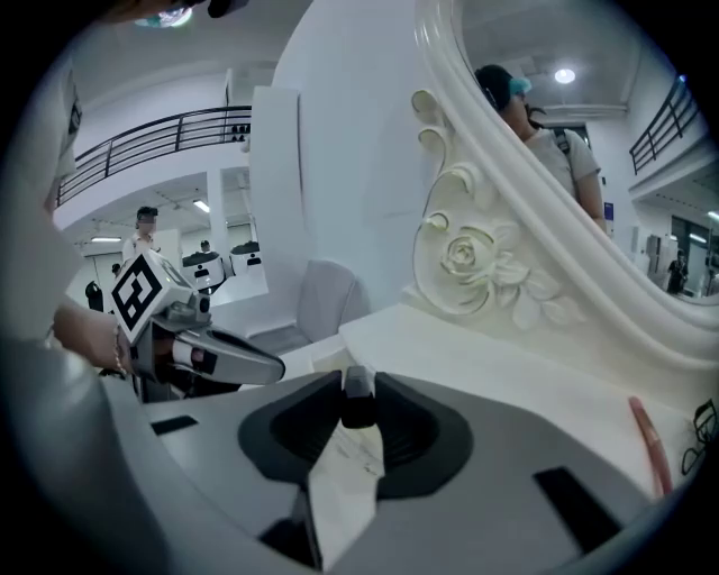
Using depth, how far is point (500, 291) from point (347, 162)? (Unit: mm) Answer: 478 millimetres
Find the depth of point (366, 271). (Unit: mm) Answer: 442 millimetres
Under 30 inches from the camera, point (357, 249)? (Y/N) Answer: Y
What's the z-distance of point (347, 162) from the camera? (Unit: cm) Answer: 40.9 centimetres
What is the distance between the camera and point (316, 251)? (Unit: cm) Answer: 74.6 centimetres
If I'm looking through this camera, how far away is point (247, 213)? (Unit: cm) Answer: 304.9 centimetres
